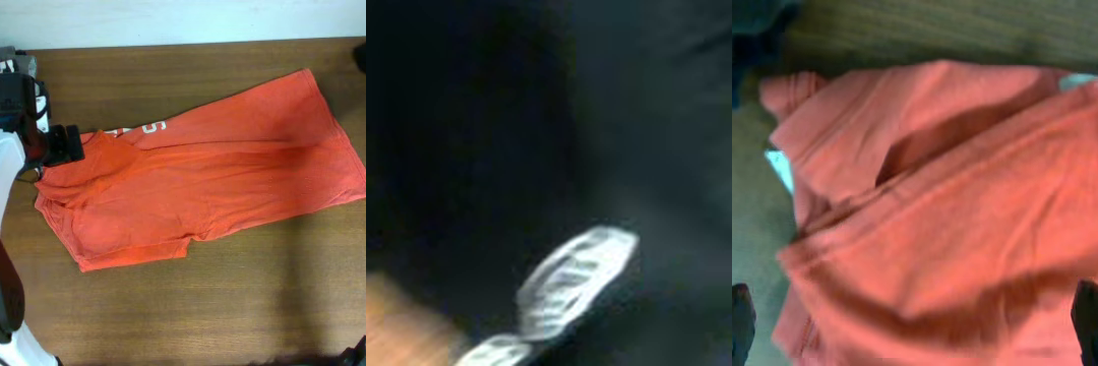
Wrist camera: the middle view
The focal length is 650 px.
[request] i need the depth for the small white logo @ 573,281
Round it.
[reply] 14 centimetres
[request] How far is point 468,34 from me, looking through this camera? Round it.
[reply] 14 centimetres
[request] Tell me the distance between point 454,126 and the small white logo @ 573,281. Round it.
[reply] 4 centimetres
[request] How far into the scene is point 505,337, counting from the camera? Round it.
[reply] 14 centimetres
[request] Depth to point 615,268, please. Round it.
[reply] 14 centimetres
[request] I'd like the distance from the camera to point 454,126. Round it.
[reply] 15 centimetres
